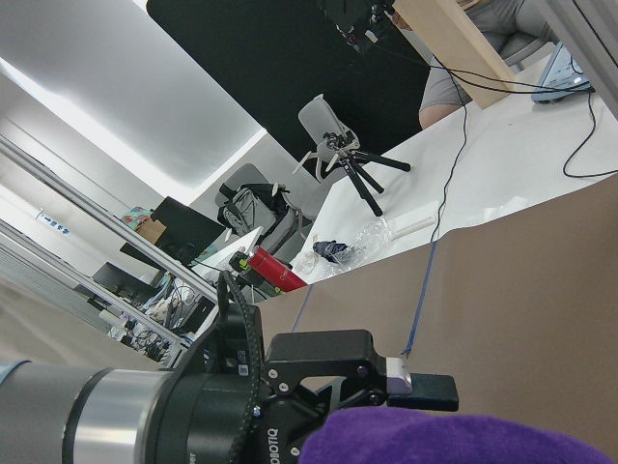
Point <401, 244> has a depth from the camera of 45 inches.
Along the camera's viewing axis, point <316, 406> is 10 inches out.
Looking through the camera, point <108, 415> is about 10 inches away.
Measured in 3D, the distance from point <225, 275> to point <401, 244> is 35 inches.
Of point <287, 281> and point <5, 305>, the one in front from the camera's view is point <287, 281>.
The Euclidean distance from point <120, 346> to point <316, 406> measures 67 inches.
